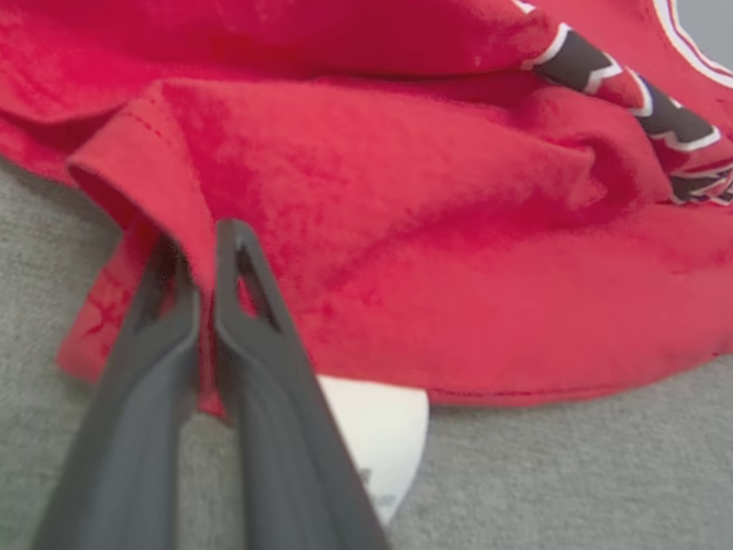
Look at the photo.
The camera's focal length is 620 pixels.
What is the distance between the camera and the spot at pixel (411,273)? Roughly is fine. roughly 6 in
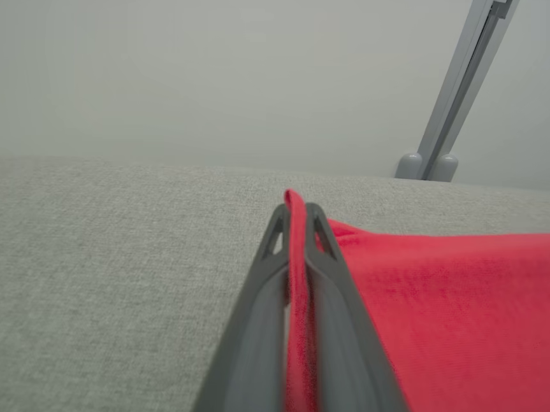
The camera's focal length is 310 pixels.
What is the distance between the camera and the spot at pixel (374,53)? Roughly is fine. roughly 17 in
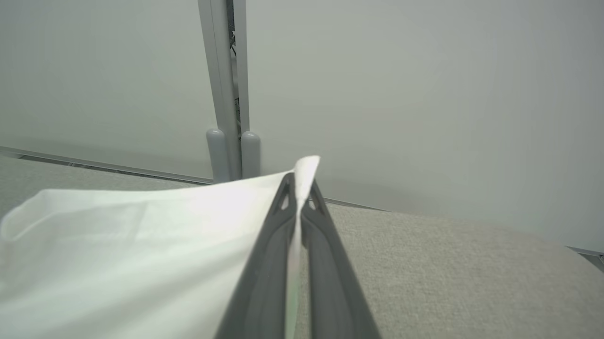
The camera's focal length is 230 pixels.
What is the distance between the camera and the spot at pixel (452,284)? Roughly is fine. roughly 7 in
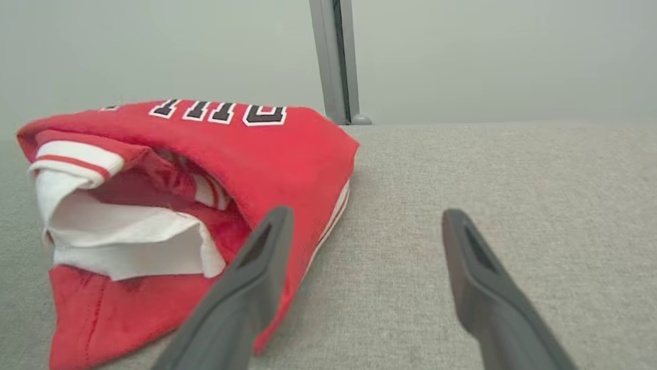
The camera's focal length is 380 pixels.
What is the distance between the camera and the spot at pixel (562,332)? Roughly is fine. roughly 7 in
